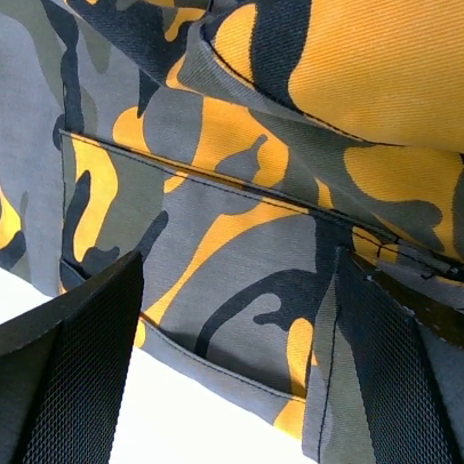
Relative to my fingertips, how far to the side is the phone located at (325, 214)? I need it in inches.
There isn't a phone in this view.

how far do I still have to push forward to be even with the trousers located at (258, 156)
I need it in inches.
1.6 inches in the pointing direction.

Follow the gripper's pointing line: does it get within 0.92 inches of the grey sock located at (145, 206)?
I don't see any grey sock in this image.

